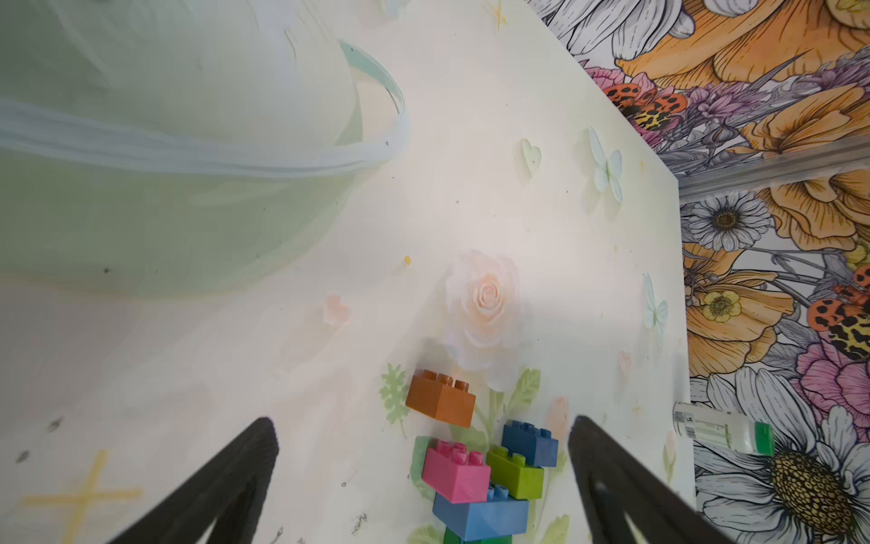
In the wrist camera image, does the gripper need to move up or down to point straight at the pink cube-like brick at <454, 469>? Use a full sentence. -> In image space, the end effector points at the pink cube-like brick at <454, 469> after moving down.
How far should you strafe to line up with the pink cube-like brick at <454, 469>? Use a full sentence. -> Compared with the fingertips, the pink cube-like brick at <454, 469> sits off to the side by 18 millimeters right.
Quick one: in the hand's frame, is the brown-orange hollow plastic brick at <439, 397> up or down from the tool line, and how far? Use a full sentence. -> The TCP, moving up or down in the end effector's frame to center on the brown-orange hollow plastic brick at <439, 397>, needs to go 65 millimeters down.
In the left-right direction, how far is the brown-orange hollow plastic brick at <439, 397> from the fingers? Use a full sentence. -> I need to move sideways to line up with the brown-orange hollow plastic brick at <439, 397>, and the move is 9 millimeters right.
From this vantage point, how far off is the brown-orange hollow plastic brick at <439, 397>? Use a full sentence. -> The estimated depth of the brown-orange hollow plastic brick at <439, 397> from the camera is 187 millimeters.
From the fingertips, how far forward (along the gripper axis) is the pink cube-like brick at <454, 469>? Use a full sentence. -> Ignoring sideways offset, the pink cube-like brick at <454, 469> is ahead of the fingertips along the tool axis by 53 millimeters.
